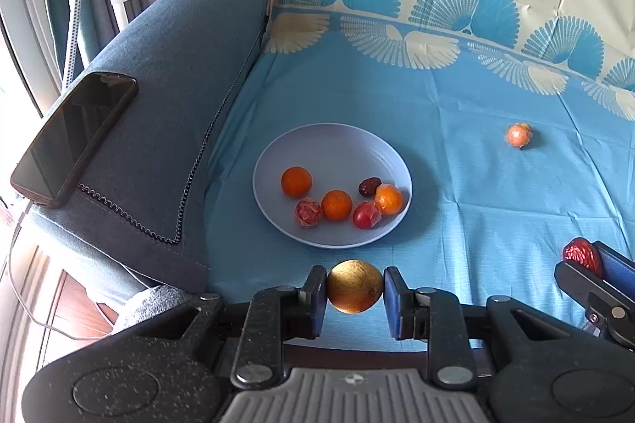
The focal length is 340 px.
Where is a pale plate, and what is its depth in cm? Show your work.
Position in the image: (321, 147)
Opposite edges: (252, 186), (412, 186)
Apparent size = 412 - 252 = 160 px
True size ≈ 19.8 cm
Depth = focal length * true size / apparent size = 340 * 19.8 / 160 = 42.1 cm
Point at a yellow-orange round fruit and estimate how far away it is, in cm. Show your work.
Position in the image: (354, 286)
Opposite edges: (355, 260), (355, 313)
Apparent size = 313 - 260 = 53 px
True size ≈ 2.3 cm
Depth = focal length * true size / apparent size = 340 * 2.3 / 53 = 14.8 cm
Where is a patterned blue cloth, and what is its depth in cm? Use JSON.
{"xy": [505, 207], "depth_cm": 45.5}
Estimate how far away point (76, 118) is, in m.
0.238
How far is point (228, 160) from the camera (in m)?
0.443
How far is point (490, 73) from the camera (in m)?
0.671
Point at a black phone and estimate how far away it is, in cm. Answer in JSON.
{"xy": [74, 138], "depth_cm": 22.8}
